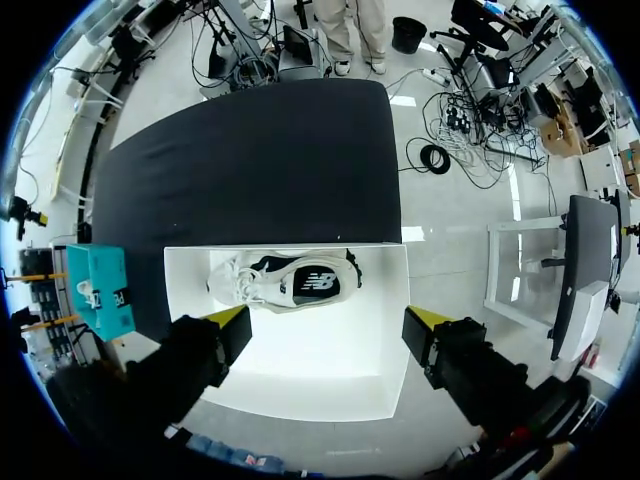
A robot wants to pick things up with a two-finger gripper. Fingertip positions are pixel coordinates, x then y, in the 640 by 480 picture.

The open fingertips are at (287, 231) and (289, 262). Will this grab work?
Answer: Yes

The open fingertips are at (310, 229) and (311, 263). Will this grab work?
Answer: Yes

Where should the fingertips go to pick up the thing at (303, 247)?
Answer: [[287, 236], [288, 256]]

